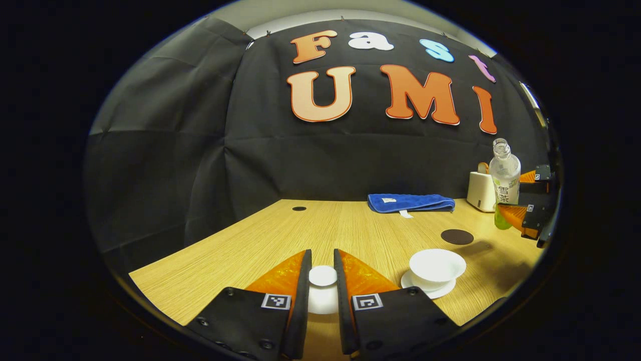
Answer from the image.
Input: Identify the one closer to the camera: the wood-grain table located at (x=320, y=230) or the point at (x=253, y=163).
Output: the wood-grain table located at (x=320, y=230)
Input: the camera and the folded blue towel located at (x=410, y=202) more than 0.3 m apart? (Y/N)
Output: Y
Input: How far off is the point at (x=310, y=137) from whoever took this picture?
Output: approximately 0.672 m
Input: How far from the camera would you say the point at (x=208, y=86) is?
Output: approximately 0.435 m
